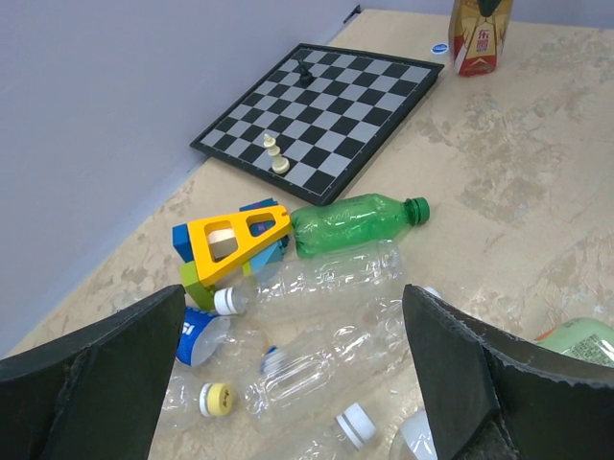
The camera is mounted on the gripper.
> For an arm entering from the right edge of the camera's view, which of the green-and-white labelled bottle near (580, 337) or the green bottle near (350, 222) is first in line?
the green-and-white labelled bottle
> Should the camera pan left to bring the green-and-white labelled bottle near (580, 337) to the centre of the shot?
no
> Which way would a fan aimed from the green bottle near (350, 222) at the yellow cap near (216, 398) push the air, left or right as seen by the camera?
left
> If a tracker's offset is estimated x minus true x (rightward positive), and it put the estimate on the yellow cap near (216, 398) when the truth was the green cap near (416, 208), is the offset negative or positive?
negative
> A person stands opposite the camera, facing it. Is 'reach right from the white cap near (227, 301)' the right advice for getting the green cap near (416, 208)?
no
